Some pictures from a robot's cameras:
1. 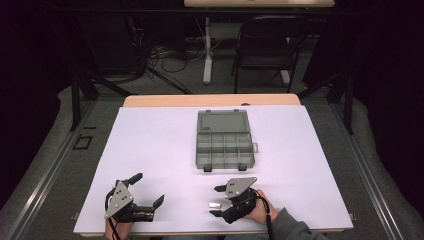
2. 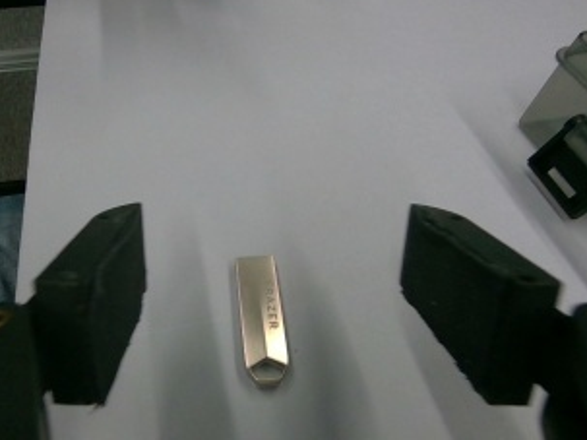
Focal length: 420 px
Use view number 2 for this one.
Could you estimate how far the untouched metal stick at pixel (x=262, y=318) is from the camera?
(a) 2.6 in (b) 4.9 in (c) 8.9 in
b
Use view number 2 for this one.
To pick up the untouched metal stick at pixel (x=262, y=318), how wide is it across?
0.5 in.
